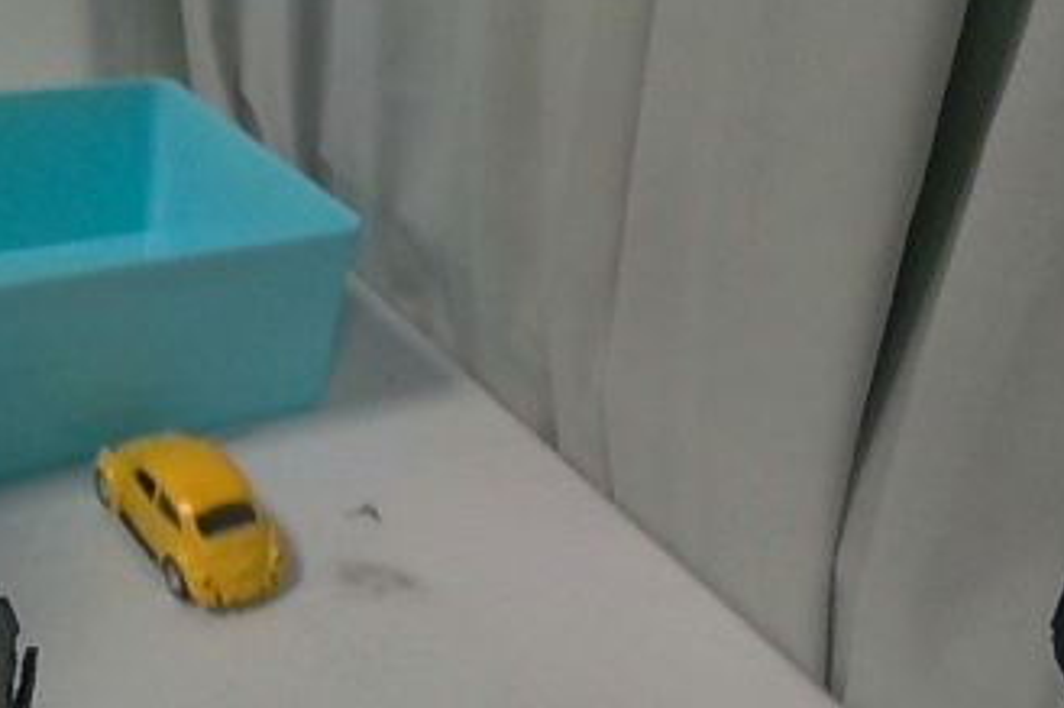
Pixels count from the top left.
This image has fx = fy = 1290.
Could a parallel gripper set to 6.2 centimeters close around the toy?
Yes
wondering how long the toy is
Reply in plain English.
Maybe 8.5 centimeters.
